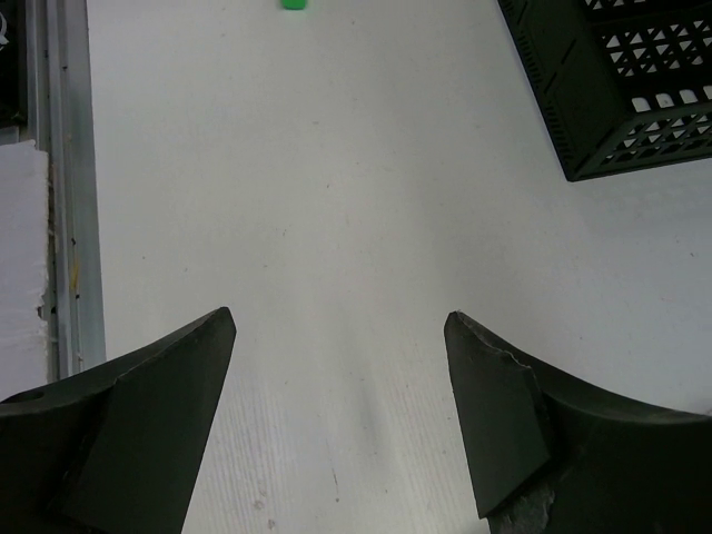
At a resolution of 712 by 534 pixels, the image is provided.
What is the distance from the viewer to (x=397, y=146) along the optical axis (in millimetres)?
393

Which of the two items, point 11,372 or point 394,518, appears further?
point 11,372

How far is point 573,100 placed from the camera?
353 mm

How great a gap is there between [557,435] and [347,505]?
0.898 ft

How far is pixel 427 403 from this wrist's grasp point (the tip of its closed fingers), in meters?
0.20

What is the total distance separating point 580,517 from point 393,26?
46.8cm

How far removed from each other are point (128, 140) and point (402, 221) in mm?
261

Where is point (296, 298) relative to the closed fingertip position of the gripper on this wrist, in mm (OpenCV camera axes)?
(-42, 3, 200)

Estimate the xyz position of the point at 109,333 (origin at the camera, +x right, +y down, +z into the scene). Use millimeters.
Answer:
(-195, 47, 341)

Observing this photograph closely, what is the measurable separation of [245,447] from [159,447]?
0.24 m

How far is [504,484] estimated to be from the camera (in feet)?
0.30

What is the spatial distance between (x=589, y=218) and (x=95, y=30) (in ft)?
1.67

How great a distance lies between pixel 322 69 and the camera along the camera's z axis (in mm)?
420

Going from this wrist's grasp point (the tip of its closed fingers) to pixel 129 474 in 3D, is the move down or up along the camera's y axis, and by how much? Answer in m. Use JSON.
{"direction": "down", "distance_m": 0.023}

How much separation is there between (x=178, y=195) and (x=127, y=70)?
0.501ft

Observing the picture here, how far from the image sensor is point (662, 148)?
35.5 centimetres

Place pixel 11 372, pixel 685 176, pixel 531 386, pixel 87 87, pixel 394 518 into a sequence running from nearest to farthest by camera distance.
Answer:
pixel 531 386
pixel 394 518
pixel 11 372
pixel 685 176
pixel 87 87

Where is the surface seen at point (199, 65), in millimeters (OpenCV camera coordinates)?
(-153, -204, 422)

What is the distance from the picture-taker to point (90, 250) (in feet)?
1.20

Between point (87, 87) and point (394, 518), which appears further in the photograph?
point (87, 87)

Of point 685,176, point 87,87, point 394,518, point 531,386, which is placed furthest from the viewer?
point 87,87

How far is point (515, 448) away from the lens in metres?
0.09

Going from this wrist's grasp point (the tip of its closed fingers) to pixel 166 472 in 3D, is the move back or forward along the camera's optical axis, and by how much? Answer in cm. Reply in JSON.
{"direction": "back", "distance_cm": 4.9}

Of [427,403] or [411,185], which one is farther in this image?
[411,185]

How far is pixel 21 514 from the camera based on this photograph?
0.06m

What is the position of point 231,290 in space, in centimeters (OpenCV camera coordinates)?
(-10.1, 1.4, 35.2)

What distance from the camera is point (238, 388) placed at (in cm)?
32.8
